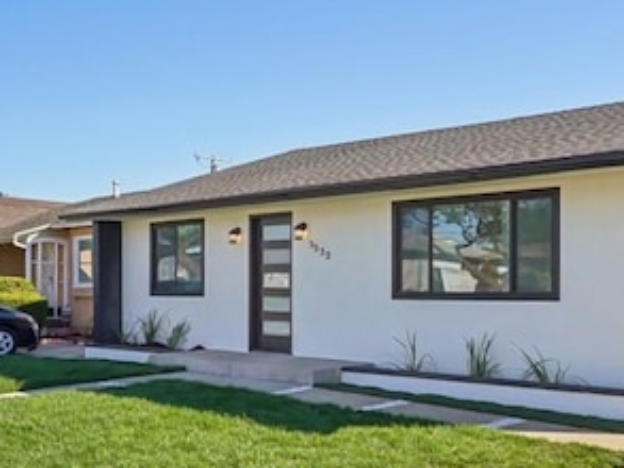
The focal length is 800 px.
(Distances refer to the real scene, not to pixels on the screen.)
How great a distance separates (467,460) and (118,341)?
10.4m

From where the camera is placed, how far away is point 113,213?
47.8 ft

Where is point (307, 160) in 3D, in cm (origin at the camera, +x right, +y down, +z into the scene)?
(-4, -132, 1477)

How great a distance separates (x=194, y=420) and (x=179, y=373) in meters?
4.20

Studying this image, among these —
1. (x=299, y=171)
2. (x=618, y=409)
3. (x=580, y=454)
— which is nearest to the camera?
(x=580, y=454)

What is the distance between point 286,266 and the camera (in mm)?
12172

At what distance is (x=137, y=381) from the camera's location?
10.4 metres

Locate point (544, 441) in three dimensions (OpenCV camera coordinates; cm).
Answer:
(191, 172, 638)

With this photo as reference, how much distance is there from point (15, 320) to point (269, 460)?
379 inches

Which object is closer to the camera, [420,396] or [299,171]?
[420,396]

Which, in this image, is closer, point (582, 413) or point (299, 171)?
point (582, 413)

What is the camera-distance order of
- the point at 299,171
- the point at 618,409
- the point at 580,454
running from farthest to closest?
the point at 299,171 > the point at 618,409 > the point at 580,454

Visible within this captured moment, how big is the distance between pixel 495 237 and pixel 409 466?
175 inches

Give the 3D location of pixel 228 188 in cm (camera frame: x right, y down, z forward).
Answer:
(-129, -73, 1337)

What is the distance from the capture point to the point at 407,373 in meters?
9.43

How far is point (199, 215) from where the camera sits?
13637mm

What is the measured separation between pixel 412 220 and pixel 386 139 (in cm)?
467

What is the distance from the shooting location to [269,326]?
12.4m

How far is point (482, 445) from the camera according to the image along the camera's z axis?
6.10 meters

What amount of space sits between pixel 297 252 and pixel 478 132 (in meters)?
3.34

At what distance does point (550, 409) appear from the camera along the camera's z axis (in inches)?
313

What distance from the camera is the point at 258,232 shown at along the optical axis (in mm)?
12637

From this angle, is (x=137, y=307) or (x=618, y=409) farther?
(x=137, y=307)
